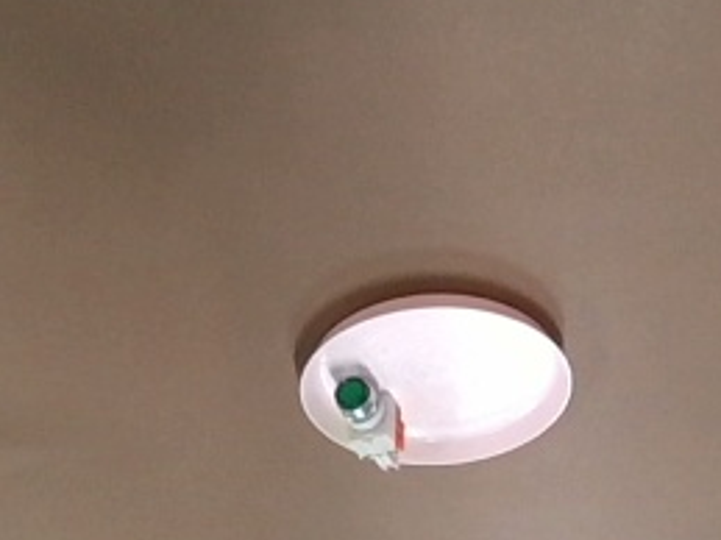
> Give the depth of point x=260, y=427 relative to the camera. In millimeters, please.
~804 mm
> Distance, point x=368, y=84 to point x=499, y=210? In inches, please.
~4.7 in
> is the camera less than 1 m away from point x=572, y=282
yes
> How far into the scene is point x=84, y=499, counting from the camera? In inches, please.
~34.8 in
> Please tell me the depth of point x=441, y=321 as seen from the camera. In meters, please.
~0.689 m
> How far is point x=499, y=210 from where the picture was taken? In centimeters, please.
~62.6 cm
